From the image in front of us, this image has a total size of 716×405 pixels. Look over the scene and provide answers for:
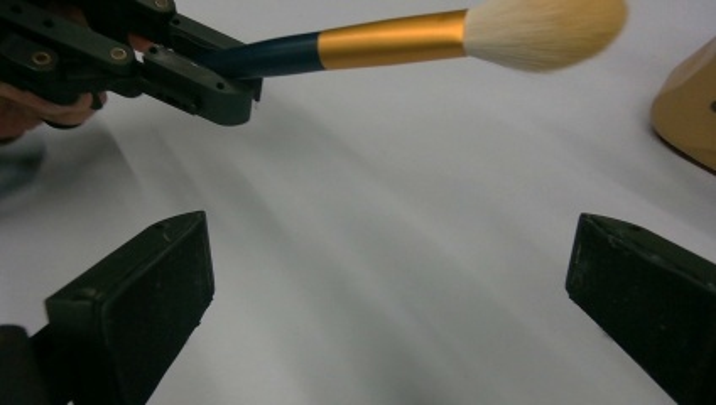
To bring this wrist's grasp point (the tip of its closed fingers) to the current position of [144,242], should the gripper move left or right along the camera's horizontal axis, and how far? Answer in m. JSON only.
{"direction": "left", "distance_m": 0.050}

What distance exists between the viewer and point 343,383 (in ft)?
0.467

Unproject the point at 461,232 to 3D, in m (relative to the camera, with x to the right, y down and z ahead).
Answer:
(0.049, 0.014, 0.171)

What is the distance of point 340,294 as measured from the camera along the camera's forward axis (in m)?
0.163

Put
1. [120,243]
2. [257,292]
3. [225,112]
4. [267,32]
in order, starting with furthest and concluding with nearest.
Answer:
[267,32] > [120,243] > [257,292] > [225,112]

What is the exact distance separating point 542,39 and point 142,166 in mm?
229

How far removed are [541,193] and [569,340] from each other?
0.068 metres

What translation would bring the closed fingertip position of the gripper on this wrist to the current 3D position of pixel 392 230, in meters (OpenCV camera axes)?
(0.008, 0.007, 0.065)

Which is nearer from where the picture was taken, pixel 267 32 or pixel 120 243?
pixel 120 243

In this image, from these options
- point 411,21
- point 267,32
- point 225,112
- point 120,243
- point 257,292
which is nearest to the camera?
point 411,21

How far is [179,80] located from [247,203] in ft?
0.262

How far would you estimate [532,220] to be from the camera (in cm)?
16.8

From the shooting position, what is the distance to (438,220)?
0.176m

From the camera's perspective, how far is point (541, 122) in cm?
20.0

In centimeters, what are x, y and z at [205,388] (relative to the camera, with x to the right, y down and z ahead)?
(-6.2, 7.7, 14.9)

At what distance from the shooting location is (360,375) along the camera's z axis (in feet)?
0.470

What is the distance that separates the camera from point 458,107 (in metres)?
0.215

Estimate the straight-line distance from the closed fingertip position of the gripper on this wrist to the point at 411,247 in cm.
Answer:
6.2

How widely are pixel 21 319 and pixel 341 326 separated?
0.162 meters

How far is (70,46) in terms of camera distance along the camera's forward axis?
12.2 centimetres

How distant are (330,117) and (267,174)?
5.4 centimetres

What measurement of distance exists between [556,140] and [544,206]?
43mm

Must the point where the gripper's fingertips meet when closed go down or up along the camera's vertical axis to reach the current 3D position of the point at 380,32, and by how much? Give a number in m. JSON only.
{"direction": "up", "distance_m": 0.057}

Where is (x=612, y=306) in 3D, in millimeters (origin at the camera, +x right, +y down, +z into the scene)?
(54, 22, 77)

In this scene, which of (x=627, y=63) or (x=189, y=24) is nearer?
(x=189, y=24)

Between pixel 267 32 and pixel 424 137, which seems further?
pixel 267 32

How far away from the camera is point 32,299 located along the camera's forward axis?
0.187m
